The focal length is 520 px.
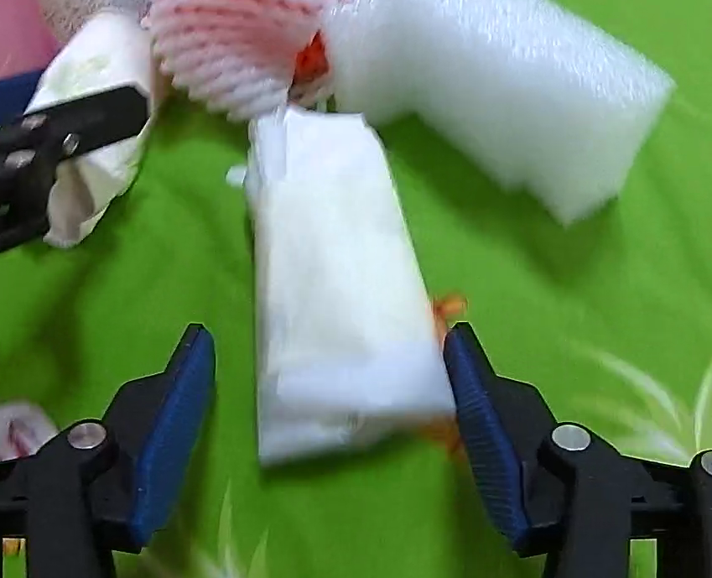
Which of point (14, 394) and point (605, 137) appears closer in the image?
point (605, 137)

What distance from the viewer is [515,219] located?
15.0 cm

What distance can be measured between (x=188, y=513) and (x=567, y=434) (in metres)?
0.092

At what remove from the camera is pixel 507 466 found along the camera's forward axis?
0.079m

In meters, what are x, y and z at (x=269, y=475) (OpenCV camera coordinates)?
(-0.021, 0.047, 0.122)

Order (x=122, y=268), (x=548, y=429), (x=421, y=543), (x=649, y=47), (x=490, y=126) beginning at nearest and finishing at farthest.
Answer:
(x=548, y=429), (x=421, y=543), (x=490, y=126), (x=122, y=268), (x=649, y=47)

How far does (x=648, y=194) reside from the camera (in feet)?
0.479

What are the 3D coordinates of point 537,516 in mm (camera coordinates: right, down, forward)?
(27, 35, 70)

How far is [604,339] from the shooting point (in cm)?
12.5

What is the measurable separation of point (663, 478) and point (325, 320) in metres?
0.078

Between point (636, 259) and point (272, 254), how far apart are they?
103mm

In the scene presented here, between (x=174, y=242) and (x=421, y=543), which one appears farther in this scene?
(x=174, y=242)

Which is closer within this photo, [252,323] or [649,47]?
[252,323]

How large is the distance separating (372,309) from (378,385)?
1.8 cm

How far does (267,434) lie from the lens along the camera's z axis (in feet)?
0.364

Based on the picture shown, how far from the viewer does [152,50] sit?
18.1 cm

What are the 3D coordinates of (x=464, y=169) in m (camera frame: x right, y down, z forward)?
(0.036, -0.038, 0.163)

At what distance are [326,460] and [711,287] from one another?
11.7cm

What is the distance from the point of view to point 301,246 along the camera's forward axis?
0.124m

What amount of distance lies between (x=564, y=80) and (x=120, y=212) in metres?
0.155

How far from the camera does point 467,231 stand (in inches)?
5.94

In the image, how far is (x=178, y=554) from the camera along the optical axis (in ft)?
0.371

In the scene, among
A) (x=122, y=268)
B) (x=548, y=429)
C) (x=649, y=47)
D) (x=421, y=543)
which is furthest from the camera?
(x=649, y=47)
